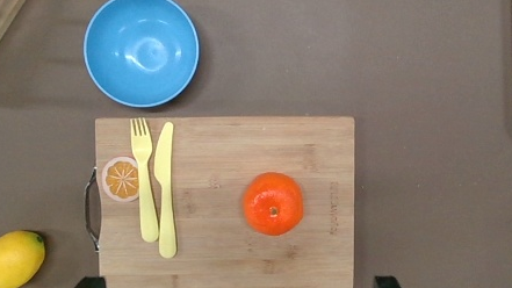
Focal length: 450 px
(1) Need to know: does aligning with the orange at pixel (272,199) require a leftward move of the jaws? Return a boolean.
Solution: False
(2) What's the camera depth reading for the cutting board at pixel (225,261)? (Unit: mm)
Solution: The image puts the cutting board at pixel (225,261) at a depth of 579 mm.
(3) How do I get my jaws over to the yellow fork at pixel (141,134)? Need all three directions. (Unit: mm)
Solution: The fingertips will meet the yellow fork after a gripper-frame move of 152 mm to the left, 5 mm up and 403 mm forward.
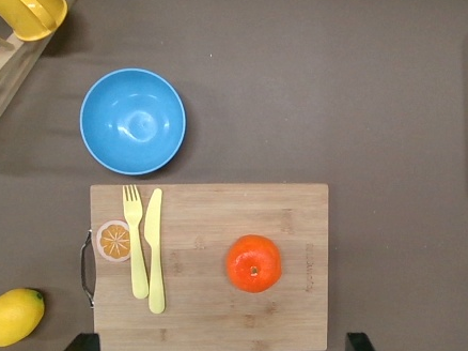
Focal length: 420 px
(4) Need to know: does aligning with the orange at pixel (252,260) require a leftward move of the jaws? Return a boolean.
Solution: False
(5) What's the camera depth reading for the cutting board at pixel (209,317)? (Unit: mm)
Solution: The image puts the cutting board at pixel (209,317) at a depth of 580 mm.
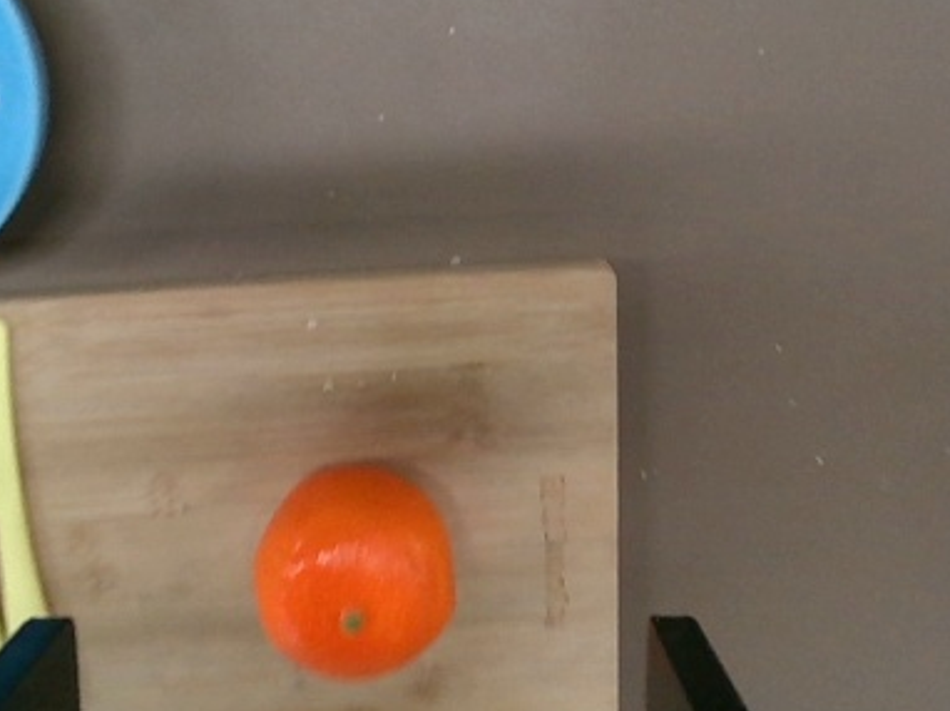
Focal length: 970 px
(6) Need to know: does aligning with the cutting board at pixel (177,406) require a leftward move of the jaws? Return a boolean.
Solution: True
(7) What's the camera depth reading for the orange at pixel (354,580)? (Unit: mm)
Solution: The image puts the orange at pixel (354,580) at a depth of 329 mm.
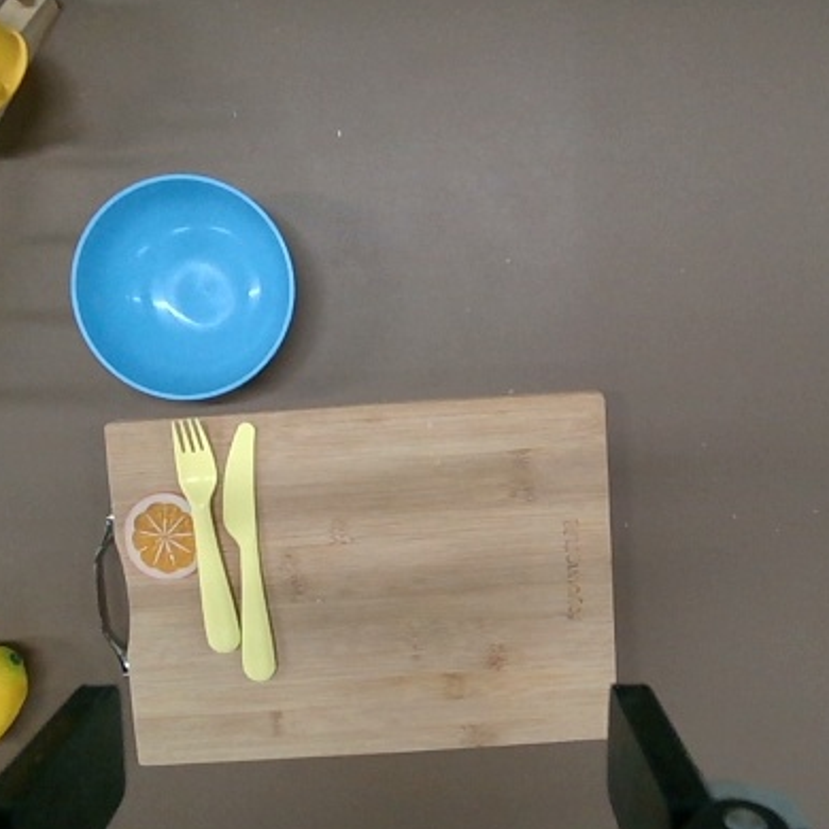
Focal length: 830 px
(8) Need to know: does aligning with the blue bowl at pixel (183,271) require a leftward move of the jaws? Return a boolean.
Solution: True
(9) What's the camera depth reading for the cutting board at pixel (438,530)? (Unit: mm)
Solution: The image puts the cutting board at pixel (438,530) at a depth of 546 mm.
